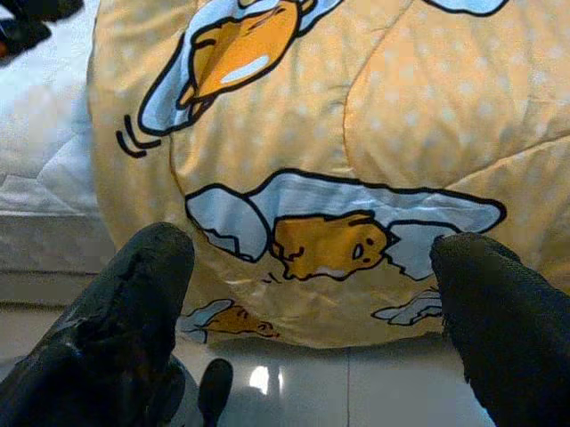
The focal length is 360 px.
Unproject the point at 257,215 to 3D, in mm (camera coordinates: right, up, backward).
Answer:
(-27, -6, -372)

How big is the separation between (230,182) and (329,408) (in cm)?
57.3

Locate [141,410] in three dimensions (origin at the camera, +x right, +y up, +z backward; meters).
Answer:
(-0.026, -0.036, -0.065)

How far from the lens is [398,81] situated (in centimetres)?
31.9

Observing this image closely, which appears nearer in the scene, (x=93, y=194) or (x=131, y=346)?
(x=131, y=346)

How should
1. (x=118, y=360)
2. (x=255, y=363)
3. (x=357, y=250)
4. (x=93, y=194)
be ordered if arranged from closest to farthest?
(x=118, y=360) → (x=357, y=250) → (x=93, y=194) → (x=255, y=363)

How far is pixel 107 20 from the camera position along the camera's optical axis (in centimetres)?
34.7

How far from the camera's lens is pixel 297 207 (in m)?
0.363

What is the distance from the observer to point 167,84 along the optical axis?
0.338m

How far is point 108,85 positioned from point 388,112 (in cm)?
26.1

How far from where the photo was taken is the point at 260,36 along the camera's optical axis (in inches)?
14.03

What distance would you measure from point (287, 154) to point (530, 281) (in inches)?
10.88

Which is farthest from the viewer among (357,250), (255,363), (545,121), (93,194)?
(255,363)

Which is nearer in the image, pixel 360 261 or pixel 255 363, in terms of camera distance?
pixel 360 261

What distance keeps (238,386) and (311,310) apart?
37.3 centimetres

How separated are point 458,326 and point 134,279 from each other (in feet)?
0.254

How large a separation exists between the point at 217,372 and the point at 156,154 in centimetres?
52.8

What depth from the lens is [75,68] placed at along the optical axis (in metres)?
0.438

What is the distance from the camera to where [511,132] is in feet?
0.980

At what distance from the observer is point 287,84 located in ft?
1.074

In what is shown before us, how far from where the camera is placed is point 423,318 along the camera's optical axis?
520 millimetres

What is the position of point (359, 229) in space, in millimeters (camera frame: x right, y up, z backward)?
(77, -19, -370)
